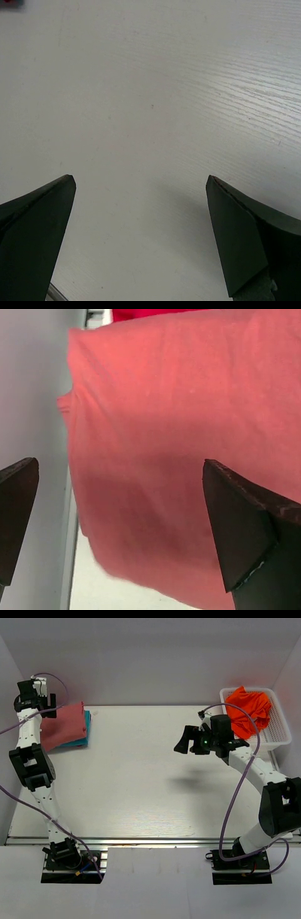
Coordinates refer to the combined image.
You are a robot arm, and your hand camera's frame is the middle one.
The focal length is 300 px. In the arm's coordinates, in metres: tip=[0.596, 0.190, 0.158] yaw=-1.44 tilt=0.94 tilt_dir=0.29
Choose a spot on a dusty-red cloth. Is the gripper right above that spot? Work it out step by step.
Dusty-red cloth: at (233, 399)
Going straight down, the gripper lands at: (144, 457)
Error right in the picture: about 0.064 m
Error up in the picture: about 0.041 m
Picture right, in the arm's axes = (cos(yaw), sin(yaw)) = (cos(-1.44), sin(-1.44)) = (0.130, -0.991)
Picture up, in the arm's axes = (-sin(yaw), cos(yaw)) = (0.991, 0.130)
Move = error right * picture right + error up * picture up = 0.064 * (0.130, -0.991) + 0.041 * (0.991, 0.130) = (0.049, -0.058) m
New position = tip + move = (0.596, 0.190) + (0.049, -0.058) = (0.645, 0.132) m
Length of the move = sqrt(0.049^2 + (-0.058)^2) = 0.076 m
Lined up (within 0.02 m)? 0.076 >= 0.02, so no
